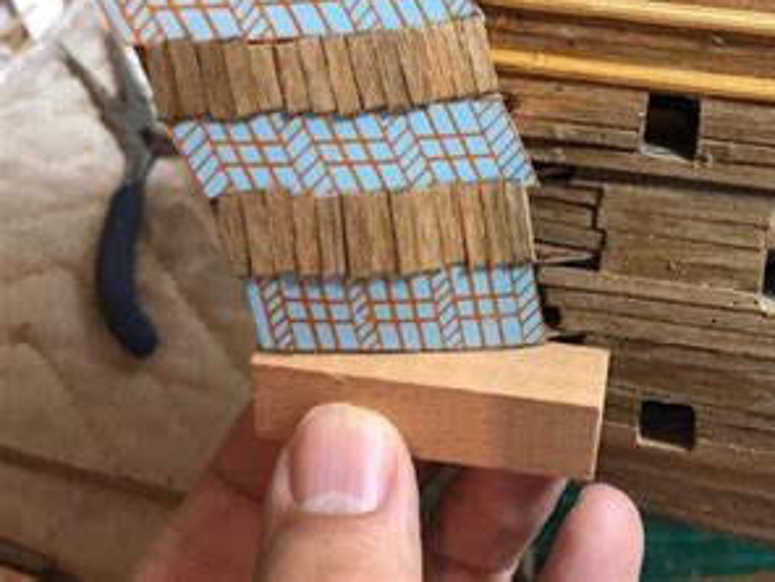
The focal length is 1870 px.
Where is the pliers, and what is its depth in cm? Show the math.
Position in the image: (124, 197)
Opposite edges: (111, 35), (134, 355)
Apparent size = √((134 - 111)² + (355 - 35)²) = 321 px
Real size ≈ 7.4 cm
Distance from the camera = focal length · real size / apparent size = 1870 · 7.4 / 321 = 43.1 cm
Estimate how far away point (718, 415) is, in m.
0.30
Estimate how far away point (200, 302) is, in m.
0.43
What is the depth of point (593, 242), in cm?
29.4
